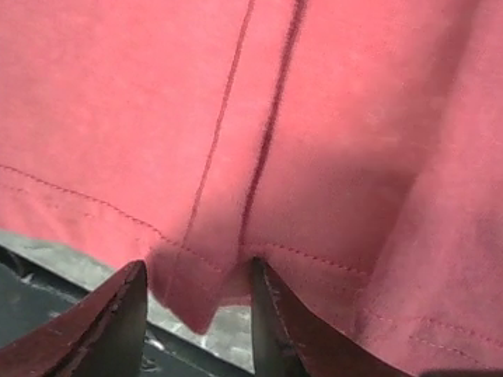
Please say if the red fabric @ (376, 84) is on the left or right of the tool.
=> Should be right.
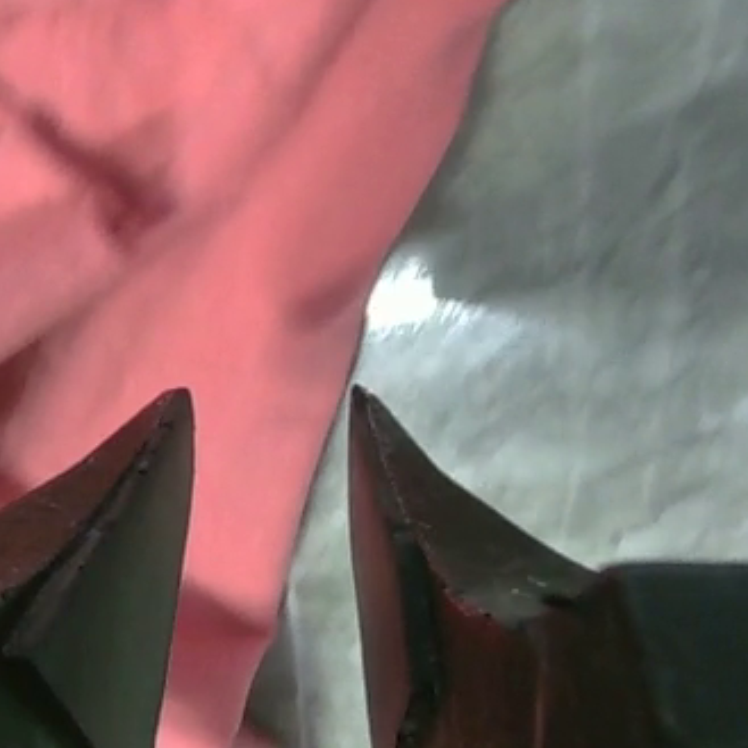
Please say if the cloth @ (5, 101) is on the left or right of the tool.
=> Should be left.
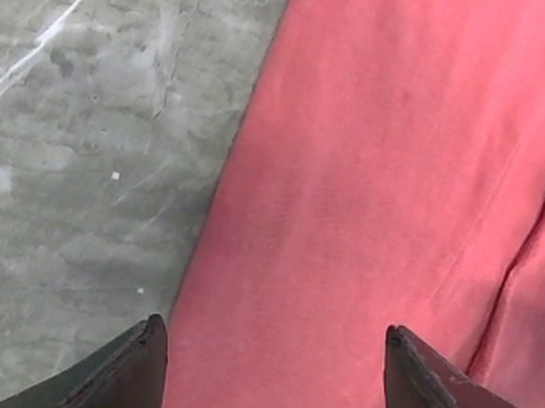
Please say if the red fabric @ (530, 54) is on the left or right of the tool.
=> Should be right.
